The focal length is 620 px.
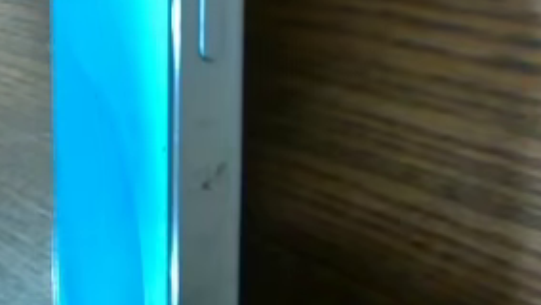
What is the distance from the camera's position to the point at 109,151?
0.08 m

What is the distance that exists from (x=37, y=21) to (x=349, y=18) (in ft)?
0.23

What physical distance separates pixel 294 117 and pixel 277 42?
1.2cm

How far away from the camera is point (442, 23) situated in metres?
0.09

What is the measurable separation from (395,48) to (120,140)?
1.57 inches

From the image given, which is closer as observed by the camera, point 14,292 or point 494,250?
point 494,250

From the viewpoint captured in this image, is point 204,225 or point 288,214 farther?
point 288,214

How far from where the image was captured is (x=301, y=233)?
9.9cm

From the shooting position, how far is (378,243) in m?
0.09

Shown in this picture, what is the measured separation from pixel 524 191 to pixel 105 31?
5.7 cm

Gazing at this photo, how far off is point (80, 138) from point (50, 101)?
40mm

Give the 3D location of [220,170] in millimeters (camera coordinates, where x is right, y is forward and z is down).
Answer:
(-5, 61, 2)

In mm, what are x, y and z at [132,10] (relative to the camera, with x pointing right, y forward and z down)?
(-16, 71, -17)

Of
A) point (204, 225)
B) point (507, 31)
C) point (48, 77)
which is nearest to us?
point (204, 225)

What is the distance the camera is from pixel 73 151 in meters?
0.09

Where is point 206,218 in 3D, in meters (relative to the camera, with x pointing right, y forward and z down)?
(-0.006, 0.061, 0.006)

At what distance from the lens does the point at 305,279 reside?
0.10 m

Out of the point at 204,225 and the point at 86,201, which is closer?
the point at 204,225

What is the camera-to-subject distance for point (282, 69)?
9.8 cm

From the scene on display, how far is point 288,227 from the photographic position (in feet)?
0.33

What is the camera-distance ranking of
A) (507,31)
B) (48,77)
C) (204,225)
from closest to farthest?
(204,225) < (507,31) < (48,77)

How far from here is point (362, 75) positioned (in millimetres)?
92
